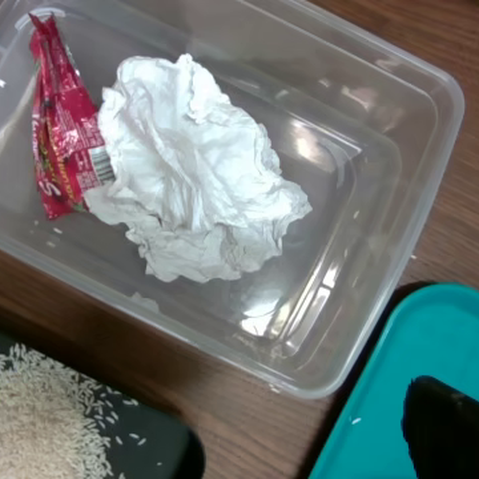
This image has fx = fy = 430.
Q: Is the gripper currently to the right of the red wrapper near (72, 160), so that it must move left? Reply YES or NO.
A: YES
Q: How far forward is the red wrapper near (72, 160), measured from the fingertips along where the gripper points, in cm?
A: approximately 22.3cm
